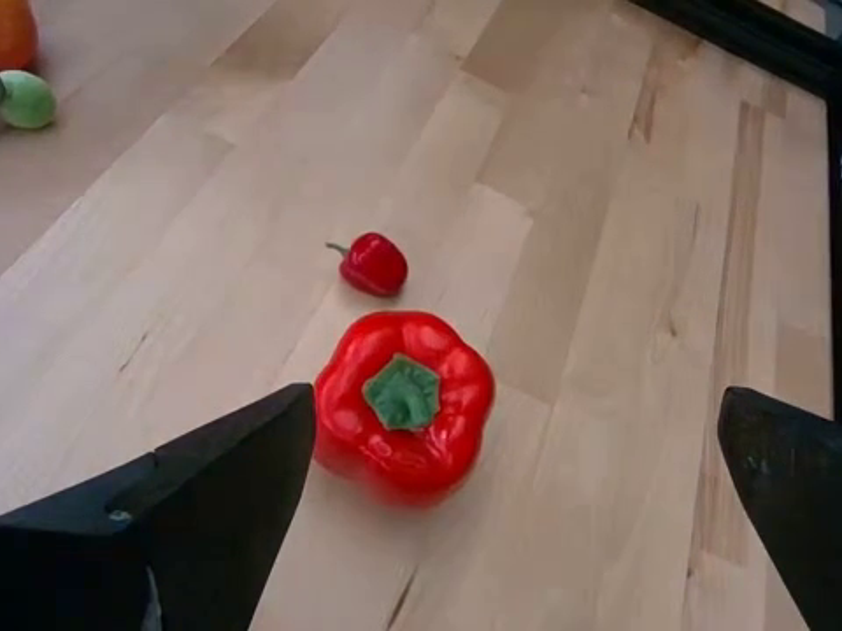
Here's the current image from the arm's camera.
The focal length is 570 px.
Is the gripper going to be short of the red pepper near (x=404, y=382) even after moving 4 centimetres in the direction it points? Yes.
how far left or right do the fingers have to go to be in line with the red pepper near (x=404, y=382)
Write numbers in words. Left three centimetres.
